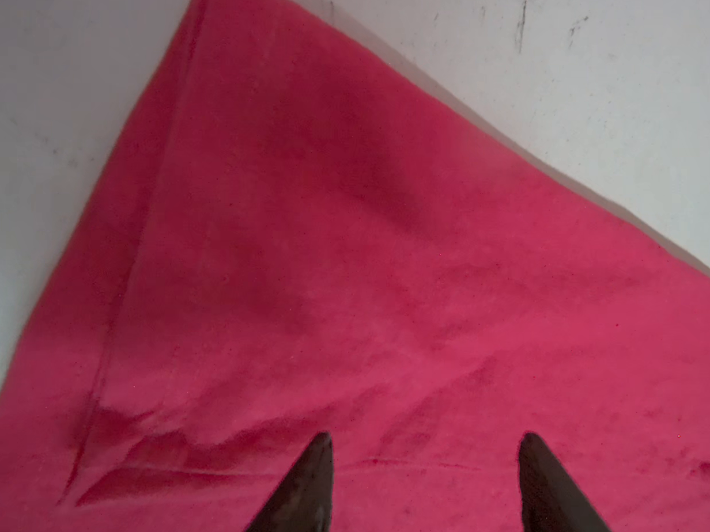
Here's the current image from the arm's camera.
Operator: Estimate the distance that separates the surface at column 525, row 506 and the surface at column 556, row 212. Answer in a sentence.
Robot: My estimate is 0.105 meters.
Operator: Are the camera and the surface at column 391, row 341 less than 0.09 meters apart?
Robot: no
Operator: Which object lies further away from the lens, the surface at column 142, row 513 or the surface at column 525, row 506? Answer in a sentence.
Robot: The surface at column 142, row 513 is farther.
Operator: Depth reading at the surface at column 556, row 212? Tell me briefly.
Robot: 0.148 meters, roughly.
